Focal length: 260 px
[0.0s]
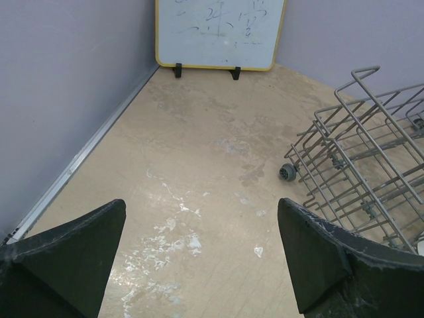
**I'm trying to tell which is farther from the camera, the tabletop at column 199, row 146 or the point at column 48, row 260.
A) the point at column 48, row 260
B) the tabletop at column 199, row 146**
B)

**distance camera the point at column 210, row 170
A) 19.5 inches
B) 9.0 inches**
A)

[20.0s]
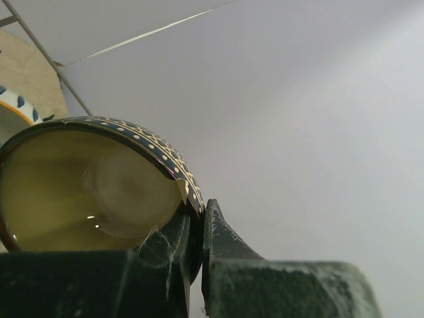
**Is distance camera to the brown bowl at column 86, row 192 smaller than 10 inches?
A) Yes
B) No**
A)

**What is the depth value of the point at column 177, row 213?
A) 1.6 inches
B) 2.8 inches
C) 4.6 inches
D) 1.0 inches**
C)

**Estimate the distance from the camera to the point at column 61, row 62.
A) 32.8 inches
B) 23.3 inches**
B)

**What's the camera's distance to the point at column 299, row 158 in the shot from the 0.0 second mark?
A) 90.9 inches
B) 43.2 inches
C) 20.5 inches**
C)

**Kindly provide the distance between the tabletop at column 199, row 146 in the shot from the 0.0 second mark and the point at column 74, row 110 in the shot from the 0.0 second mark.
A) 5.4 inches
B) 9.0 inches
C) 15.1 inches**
B)

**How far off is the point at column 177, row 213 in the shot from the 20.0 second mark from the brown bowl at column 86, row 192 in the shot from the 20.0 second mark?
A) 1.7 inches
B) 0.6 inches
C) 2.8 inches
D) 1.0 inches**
C)

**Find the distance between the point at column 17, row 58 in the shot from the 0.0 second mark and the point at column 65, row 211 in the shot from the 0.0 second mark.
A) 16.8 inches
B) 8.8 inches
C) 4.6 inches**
B)

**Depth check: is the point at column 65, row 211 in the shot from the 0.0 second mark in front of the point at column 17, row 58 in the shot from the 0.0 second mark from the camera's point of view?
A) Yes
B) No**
B)

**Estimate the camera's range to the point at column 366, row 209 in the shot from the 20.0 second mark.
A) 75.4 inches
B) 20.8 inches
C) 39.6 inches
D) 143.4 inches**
B)

